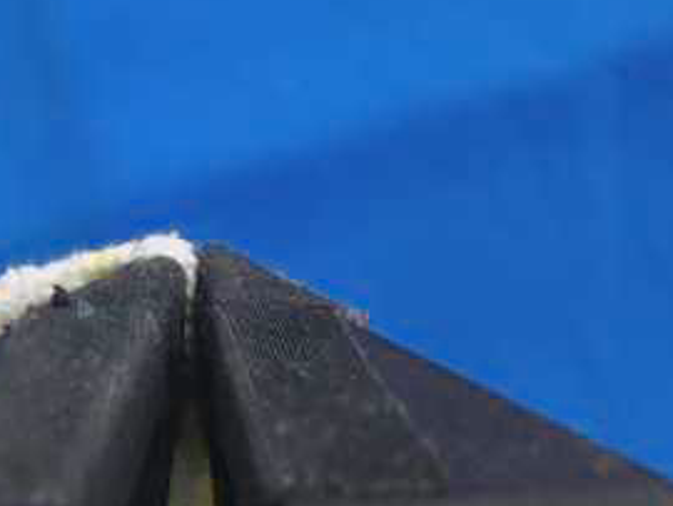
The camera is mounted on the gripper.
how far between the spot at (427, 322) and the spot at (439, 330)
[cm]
0.3 centimetres
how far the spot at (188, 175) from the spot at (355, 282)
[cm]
4.4 centimetres
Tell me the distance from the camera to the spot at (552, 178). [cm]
35.5 centimetres
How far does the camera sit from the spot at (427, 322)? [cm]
34.5 centimetres
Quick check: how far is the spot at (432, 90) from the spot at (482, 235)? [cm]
3.5 centimetres
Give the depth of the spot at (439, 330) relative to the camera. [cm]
34.4 centimetres
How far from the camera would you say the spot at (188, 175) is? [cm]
34.9 centimetres
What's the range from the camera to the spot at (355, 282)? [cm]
34.6 centimetres
